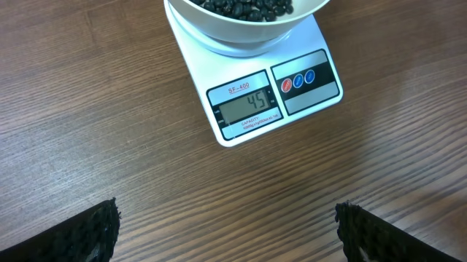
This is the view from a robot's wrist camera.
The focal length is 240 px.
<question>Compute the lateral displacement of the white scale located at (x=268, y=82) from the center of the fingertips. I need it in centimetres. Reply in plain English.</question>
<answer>The off-center distance of the white scale located at (x=268, y=82) from the gripper centerline is 3.6 centimetres right.</answer>
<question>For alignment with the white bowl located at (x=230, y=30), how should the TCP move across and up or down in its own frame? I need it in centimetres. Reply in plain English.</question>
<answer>The sideways and vertical offset from the gripper's axis to the white bowl located at (x=230, y=30) is 0.2 centimetres left and 6.3 centimetres up.</answer>
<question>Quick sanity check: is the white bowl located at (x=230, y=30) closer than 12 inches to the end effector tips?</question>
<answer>yes</answer>
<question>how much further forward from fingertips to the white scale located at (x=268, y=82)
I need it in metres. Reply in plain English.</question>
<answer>Depth-wise, along the approach, the white scale located at (x=268, y=82) lies in front of the fingers by 0.174 metres.</answer>
